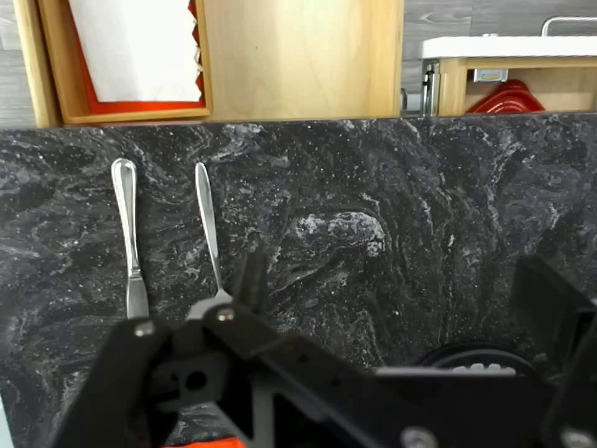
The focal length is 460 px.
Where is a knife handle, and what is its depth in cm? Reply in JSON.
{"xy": [122, 168], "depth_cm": 40.8}
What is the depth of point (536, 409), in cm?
8.6
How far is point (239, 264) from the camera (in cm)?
45.6
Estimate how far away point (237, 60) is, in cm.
54.5
